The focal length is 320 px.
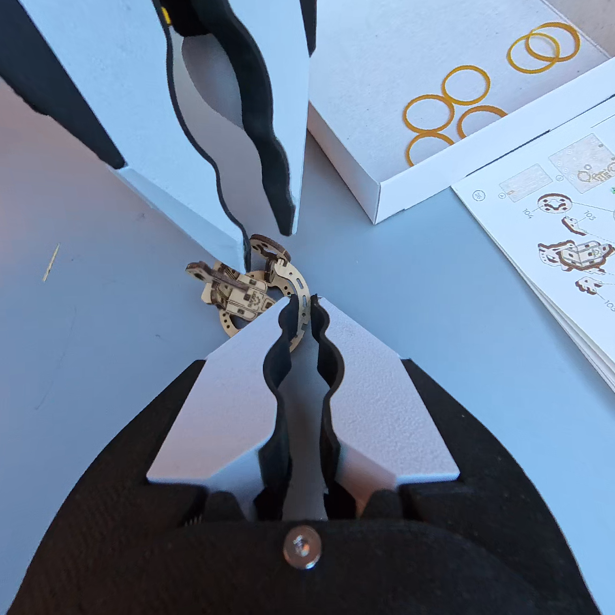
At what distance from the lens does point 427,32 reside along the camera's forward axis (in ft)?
0.694

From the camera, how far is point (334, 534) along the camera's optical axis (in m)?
0.049

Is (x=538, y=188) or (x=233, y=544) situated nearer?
(x=233, y=544)

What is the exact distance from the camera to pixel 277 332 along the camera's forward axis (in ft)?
0.348

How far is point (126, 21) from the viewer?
7.3 cm

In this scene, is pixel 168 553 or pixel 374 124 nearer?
pixel 168 553

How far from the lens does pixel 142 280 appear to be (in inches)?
7.21

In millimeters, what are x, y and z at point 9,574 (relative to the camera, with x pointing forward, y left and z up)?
(143, 141, -127)

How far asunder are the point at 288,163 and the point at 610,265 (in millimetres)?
156

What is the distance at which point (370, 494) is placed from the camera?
0.067m

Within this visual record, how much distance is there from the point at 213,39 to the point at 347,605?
0.481 ft

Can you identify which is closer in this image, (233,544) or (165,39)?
(233,544)

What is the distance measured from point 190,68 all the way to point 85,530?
0.504 feet

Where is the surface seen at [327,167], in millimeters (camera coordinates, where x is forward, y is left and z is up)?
(191, -12, 81)

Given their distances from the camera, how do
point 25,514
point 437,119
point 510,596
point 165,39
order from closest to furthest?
point 510,596
point 165,39
point 25,514
point 437,119

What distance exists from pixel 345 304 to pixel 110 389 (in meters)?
0.131

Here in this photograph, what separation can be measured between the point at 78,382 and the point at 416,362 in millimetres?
177

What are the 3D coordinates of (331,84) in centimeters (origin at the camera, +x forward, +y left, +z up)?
(20.9, -1.5, 13.9)

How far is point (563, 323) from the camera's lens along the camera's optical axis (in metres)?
0.149

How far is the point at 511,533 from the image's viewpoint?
53 millimetres

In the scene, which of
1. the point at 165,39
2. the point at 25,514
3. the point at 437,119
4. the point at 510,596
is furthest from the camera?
the point at 437,119

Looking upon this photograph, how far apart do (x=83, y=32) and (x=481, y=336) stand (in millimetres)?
170

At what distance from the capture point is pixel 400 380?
86mm
